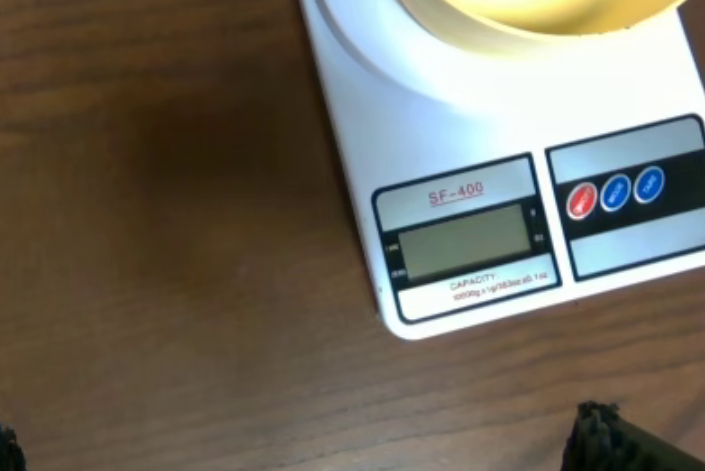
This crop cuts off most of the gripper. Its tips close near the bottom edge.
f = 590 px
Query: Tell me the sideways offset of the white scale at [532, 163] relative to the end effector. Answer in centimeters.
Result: 9.6 cm to the right.
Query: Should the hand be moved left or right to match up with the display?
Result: Right.
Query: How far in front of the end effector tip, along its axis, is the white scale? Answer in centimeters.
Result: 15.4 cm.
